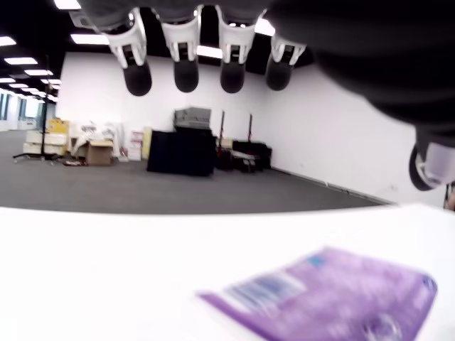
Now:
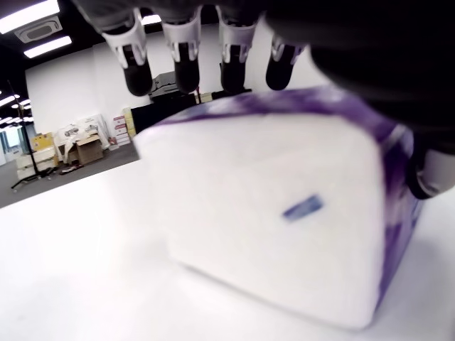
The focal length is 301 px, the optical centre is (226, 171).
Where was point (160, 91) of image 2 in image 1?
[186, 123]
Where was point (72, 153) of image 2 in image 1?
[82, 149]
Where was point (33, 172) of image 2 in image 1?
[39, 152]
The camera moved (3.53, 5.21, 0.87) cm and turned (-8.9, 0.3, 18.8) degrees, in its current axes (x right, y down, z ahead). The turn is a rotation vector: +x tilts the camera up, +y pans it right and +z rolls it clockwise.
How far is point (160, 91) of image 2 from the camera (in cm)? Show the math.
Same point in image 1: (186, 123)
Lens distortion: too large to triangulate
Depth ≈ 489.6 cm
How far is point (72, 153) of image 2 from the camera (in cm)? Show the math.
Same point in image 1: (82, 149)
Lens distortion: too large to triangulate
Depth ≈ 479.9 cm
